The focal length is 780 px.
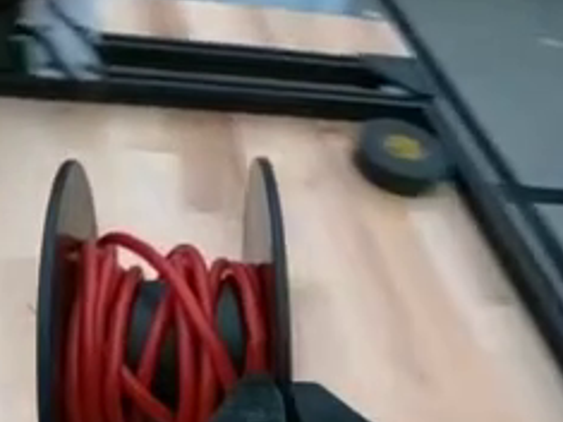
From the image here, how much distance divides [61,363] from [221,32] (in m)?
0.642

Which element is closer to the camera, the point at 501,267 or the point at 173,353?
the point at 173,353

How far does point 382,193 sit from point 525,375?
0.179m

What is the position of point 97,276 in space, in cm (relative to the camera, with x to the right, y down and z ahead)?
(-3.0, 1.1, 12.2)

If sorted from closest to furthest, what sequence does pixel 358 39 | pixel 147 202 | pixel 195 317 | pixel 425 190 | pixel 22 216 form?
pixel 195 317
pixel 22 216
pixel 147 202
pixel 425 190
pixel 358 39

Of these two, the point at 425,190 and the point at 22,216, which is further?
the point at 425,190

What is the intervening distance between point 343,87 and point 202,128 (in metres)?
0.141

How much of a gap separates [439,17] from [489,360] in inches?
99.04

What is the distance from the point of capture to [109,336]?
0.115m

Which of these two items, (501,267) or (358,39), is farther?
(358,39)

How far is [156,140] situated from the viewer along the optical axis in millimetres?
584

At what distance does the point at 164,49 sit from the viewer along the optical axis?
652 mm

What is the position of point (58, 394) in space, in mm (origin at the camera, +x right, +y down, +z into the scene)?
(-34, 28, 112)

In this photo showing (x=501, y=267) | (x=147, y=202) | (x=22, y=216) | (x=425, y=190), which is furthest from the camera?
(x=425, y=190)

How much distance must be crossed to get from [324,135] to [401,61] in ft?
0.449

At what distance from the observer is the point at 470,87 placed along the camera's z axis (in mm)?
2529

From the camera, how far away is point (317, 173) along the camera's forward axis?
608mm

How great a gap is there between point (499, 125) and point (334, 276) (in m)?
1.985

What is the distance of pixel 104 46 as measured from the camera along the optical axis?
2.068 ft

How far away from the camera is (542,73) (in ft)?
8.990

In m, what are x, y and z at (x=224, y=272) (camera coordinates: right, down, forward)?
(-0.010, 0.010, 0.126)

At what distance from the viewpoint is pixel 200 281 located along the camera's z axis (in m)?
0.122

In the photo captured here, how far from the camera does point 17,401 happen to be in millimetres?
386
